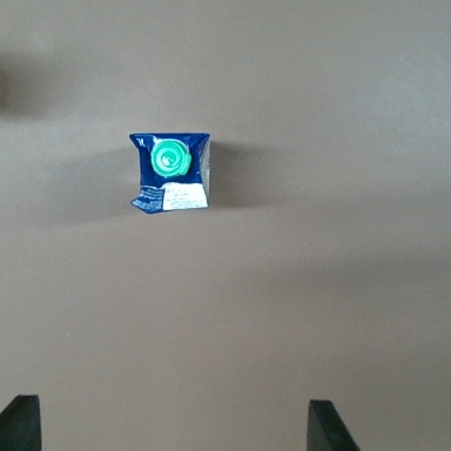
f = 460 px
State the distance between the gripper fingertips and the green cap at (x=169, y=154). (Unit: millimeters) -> Something like 267 mm.
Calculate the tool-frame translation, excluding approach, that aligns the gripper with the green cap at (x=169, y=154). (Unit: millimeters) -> The gripper should go 19 mm to the left and 126 mm up.
